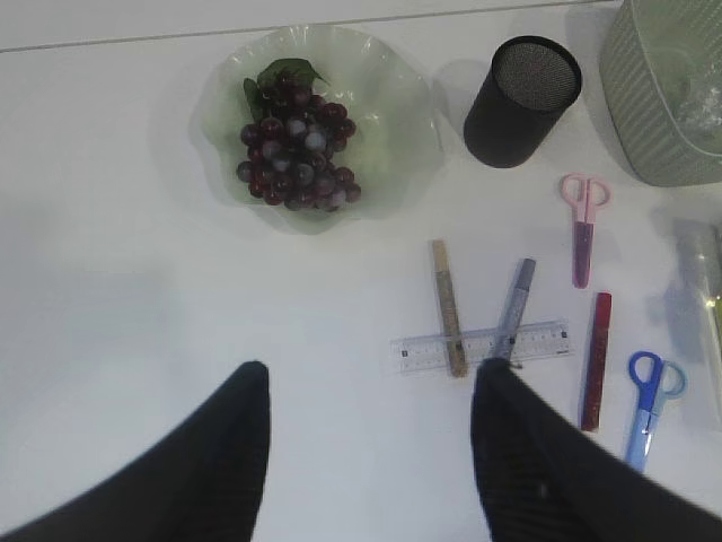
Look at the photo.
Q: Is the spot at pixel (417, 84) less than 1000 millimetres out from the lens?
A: yes
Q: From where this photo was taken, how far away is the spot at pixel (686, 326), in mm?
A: 534 millimetres
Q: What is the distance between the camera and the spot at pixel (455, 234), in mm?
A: 547 millimetres
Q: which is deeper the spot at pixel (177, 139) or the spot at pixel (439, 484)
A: the spot at pixel (177, 139)
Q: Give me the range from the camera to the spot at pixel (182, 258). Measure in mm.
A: 513 millimetres
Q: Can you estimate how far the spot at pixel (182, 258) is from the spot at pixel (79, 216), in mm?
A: 103 millimetres
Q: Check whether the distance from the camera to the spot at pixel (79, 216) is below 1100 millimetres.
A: yes
